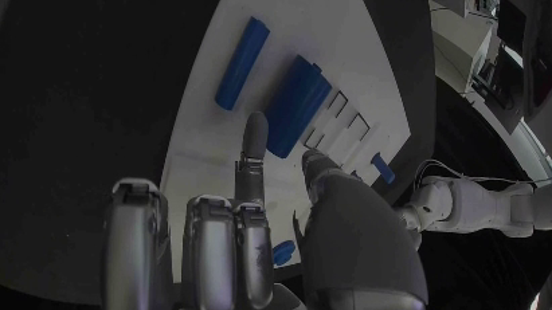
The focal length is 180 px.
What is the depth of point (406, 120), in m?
0.269
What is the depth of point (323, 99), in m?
0.126
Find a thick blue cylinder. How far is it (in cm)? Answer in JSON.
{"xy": [304, 89], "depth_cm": 11.9}
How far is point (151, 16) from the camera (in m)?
0.075
